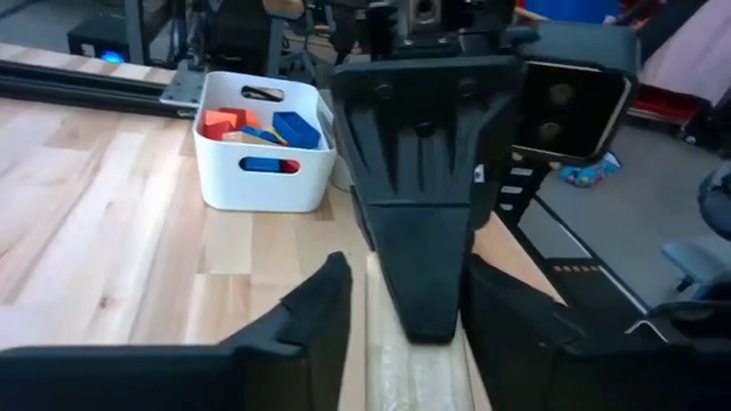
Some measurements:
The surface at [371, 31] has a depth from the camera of 0.126 m.
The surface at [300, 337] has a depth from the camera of 0.061 m.
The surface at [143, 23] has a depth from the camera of 1.629 m.
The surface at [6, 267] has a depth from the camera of 0.270 m.
